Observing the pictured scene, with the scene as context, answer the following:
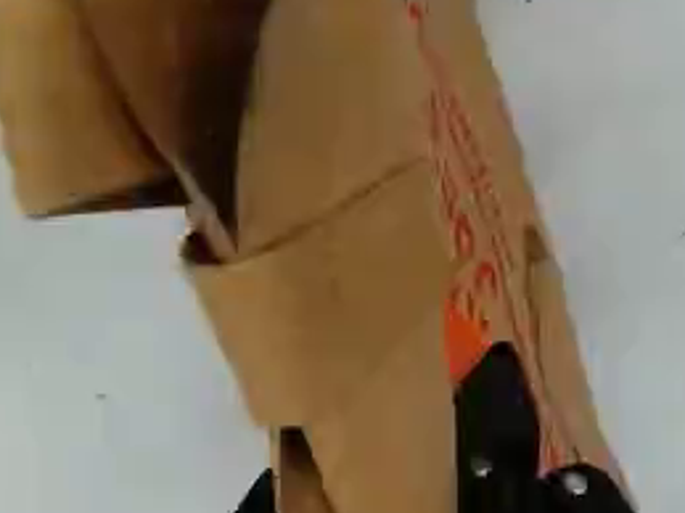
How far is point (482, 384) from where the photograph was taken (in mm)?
152

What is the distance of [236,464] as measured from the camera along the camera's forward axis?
0.490m

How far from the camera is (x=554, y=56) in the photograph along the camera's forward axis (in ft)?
1.264

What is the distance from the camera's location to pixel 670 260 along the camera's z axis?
39.6 centimetres

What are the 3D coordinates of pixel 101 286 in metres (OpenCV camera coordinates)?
(-0.168, 0.020, 0.480)

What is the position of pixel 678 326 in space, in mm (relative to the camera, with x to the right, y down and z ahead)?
(228, 48, 404)

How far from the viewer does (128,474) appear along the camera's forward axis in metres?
0.509

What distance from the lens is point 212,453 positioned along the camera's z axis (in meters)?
0.491

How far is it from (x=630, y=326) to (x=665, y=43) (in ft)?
0.618

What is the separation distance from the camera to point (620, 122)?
385 mm

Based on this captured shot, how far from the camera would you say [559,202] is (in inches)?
15.87

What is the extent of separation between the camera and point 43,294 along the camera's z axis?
490 millimetres

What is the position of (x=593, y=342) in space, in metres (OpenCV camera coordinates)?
(0.172, 0.059, 0.417)
